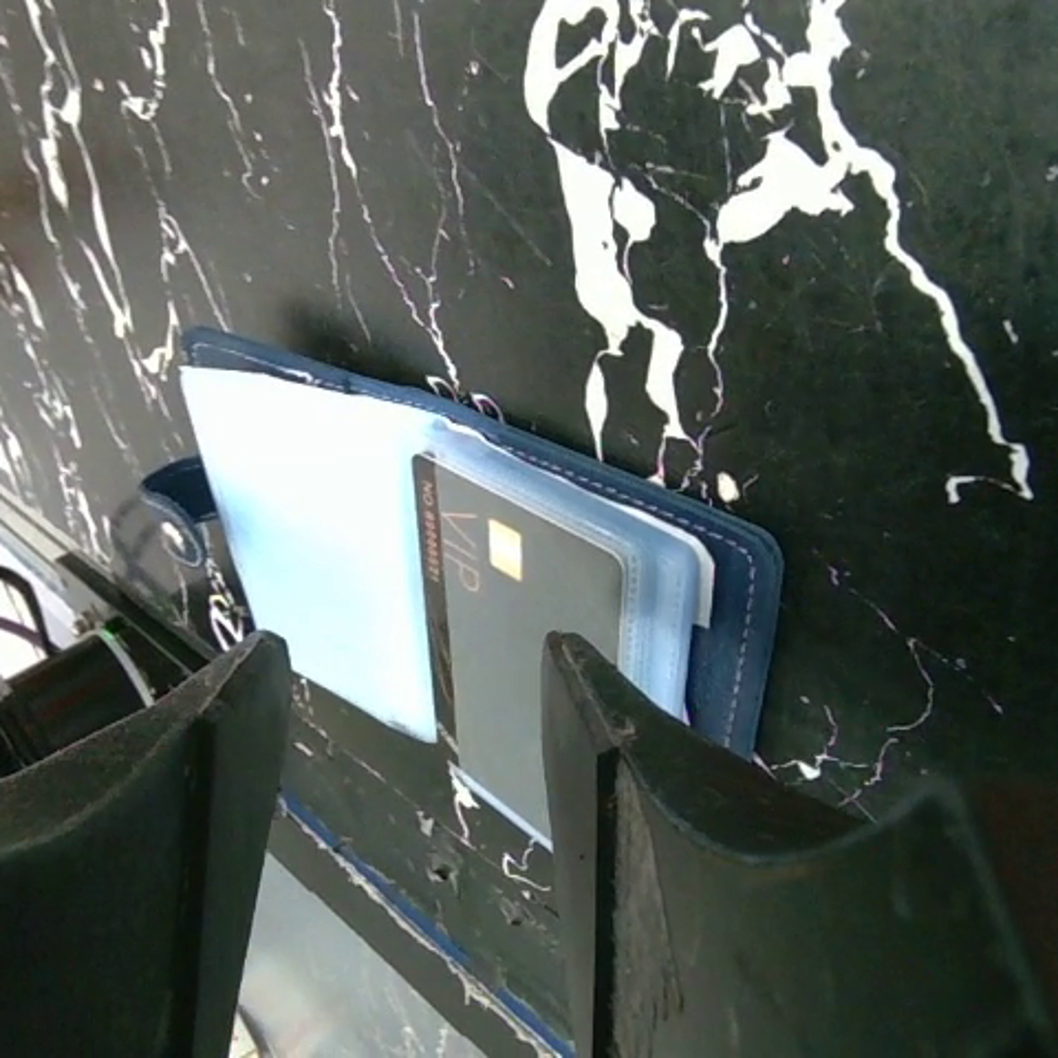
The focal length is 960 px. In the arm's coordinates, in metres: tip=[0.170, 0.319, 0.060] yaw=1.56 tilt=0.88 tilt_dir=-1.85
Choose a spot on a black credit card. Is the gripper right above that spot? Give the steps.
Black credit card: at (523, 583)
Where the gripper would land: (562, 558)
Gap right in the image: about -0.009 m
Gap up in the image: about -0.011 m
Image right, in the arm's axes = (cos(yaw), sin(yaw)) = (cos(1.56), sin(1.56)) = (0.011, 1.000)
Image up, in the arm's axes = (-sin(yaw), cos(yaw)) = (-1.000, 0.011)
Move = gap right * image right + gap up * image up = -0.009 * (0.011, 1.000) + (-0.011) * (-1.000, 0.011) = (0.011, -0.009) m
Goal = tip + move = (0.170, 0.319) + (0.011, -0.009) = (0.181, 0.310) m
Length of the move = sqrt(0.011^2 + (-0.009)^2) = 0.014 m
Lined up (within 0.02 m)? 0.014 < 0.02, so yes
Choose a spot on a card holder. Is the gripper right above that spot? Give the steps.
Card holder: at (732, 649)
Where the gripper would land: (562, 558)
Gap right in the image: about 0.031 m
Gap up in the image: about -0.004 m
Image right, in the arm's axes = (cos(yaw), sin(yaw)) = (cos(1.56), sin(1.56)) = (0.011, 1.000)
Image up, in the arm's axes = (-sin(yaw), cos(yaw)) = (-1.000, 0.011)
Move = gap right * image right + gap up * image up = 0.031 * (0.011, 1.000) + (-0.004) * (-1.000, 0.011) = (0.004, 0.031) m
Goal = tip + move = (0.170, 0.319) + (0.004, 0.031) = (0.174, 0.350) m
Length of the move = sqrt(0.004^2 + 0.031^2) = 0.031 m
Lined up (within 0.02 m)? 0.031 >= 0.02, so no
